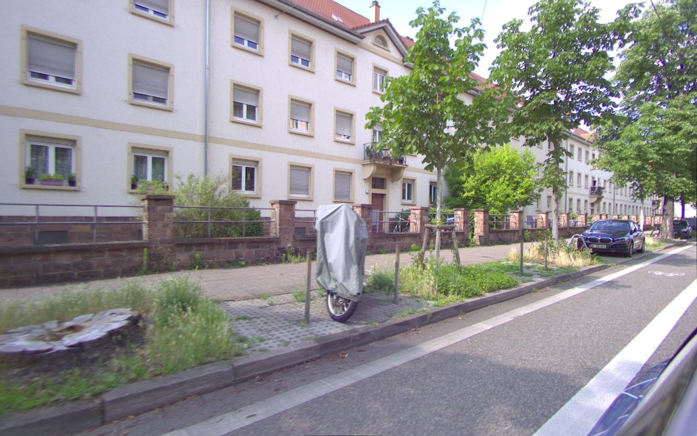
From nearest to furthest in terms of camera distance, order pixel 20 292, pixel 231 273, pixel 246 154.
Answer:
1. pixel 20 292
2. pixel 231 273
3. pixel 246 154

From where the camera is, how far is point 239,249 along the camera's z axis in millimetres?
8740

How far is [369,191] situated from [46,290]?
51.0ft

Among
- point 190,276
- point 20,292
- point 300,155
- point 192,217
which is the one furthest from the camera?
point 300,155

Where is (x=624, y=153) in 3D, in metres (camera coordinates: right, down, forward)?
(15.47, -3.19, 19.85)

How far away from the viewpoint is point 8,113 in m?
10.4

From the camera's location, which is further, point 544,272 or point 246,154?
point 246,154

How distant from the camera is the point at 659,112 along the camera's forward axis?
73.8ft

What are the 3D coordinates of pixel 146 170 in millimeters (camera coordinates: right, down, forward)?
(-7071, -1482, 12928)

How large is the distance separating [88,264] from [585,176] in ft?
163

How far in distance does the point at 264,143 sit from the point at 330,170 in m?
3.83

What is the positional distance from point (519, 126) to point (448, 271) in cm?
731

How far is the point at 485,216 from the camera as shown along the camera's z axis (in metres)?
16.3

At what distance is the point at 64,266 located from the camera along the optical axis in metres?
6.55

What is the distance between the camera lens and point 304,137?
56.2ft

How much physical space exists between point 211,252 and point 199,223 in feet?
3.25

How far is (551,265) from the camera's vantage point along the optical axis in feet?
34.6

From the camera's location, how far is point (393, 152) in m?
8.16

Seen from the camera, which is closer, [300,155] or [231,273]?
[231,273]

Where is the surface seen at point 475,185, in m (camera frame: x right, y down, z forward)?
(7.87, -1.66, 21.55)

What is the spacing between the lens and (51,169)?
1125cm

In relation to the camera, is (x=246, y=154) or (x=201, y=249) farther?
(x=246, y=154)

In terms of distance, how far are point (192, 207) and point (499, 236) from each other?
45.5 ft
